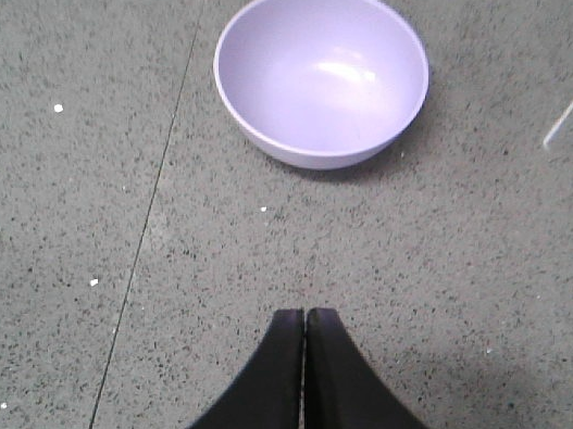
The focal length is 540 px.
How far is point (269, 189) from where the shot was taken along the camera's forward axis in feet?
1.184

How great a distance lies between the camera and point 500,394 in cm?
31.0

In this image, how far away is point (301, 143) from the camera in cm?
36.5

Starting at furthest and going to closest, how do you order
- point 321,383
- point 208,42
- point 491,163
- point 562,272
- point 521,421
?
point 208,42 > point 491,163 > point 562,272 > point 521,421 > point 321,383

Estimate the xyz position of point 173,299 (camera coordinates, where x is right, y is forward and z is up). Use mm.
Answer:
(-68, 329, -51)

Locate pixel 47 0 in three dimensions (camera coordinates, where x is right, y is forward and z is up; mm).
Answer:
(-185, 427, 166)

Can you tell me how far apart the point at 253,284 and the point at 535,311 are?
0.176 m

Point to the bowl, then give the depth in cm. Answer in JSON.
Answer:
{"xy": [321, 74], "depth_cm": 38.7}

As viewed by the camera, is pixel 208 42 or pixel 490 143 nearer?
pixel 490 143

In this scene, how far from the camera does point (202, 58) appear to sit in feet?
1.337

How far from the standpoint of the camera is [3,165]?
0.365m

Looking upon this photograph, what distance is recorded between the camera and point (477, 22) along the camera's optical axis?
43.2 cm

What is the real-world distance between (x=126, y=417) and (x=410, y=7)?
36.3 cm

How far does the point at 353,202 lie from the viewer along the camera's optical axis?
359 mm

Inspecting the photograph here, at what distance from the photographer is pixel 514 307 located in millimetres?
332

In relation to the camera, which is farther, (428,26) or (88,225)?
(428,26)

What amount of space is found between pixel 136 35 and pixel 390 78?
19.6 centimetres

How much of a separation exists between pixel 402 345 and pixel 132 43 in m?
0.293
